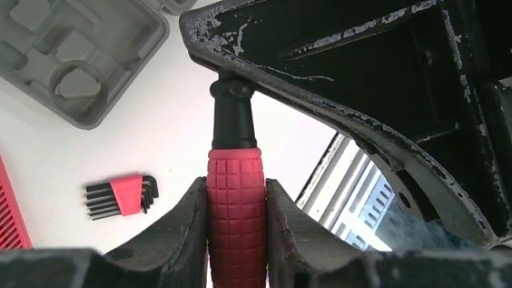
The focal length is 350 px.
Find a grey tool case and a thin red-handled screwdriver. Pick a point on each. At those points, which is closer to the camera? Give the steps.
Grey tool case: at (57, 5), depth ≈ 28.4 cm
Thin red-handled screwdriver: at (235, 179), depth ≈ 11.9 cm
Compare the depths: 11.9 < 28.4
Answer: thin red-handled screwdriver
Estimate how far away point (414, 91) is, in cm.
11.5
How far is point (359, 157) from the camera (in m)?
0.445
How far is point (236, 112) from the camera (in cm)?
12.3
